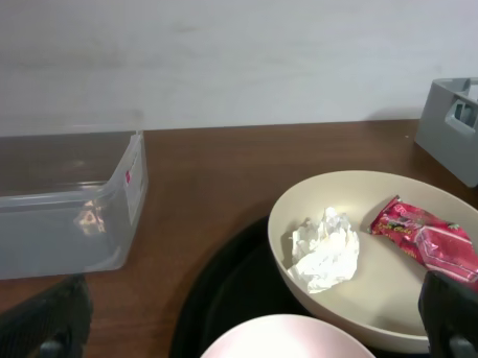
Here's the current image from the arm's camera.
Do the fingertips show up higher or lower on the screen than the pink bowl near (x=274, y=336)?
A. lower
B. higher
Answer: B
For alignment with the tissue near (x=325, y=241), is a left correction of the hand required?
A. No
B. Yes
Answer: A
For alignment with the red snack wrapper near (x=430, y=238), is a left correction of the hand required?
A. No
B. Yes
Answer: A
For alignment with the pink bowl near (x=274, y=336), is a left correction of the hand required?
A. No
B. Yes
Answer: A
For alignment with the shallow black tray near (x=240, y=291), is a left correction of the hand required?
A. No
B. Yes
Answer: B
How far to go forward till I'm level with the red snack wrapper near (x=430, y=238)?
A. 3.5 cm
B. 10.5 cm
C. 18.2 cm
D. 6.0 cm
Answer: C
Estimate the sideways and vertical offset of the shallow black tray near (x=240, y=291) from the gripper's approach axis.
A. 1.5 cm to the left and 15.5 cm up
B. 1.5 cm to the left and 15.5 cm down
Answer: B
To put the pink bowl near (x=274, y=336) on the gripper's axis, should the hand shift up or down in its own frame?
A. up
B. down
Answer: B
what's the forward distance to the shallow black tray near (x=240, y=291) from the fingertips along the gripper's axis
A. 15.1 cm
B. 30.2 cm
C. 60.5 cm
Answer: A
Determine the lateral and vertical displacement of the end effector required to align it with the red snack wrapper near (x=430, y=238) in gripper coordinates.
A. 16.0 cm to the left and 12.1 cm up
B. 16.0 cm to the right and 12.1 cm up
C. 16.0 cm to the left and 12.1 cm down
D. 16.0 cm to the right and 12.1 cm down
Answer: D
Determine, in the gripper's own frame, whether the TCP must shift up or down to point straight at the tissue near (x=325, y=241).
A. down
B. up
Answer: A
